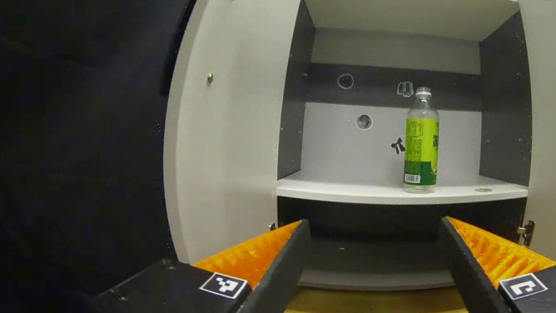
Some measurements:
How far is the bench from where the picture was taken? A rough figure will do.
not visible
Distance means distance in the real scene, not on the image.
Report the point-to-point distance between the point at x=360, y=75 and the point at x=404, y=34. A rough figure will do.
18 centimetres
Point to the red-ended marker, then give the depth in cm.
not in this picture
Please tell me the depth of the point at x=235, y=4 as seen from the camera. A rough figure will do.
22 centimetres
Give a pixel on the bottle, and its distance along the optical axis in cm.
x=421, y=140, 39 centimetres
